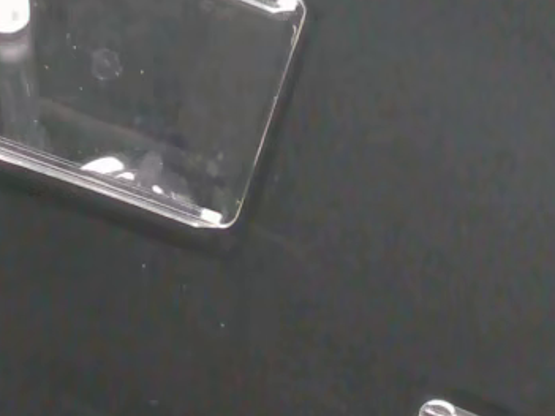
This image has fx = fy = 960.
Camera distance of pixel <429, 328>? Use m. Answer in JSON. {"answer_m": 0.346}
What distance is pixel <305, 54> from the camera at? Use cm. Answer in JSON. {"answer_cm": 36.6}
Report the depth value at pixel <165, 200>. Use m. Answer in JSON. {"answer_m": 0.339}
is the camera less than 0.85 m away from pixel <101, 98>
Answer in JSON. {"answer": true}
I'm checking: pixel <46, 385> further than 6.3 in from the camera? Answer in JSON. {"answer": true}
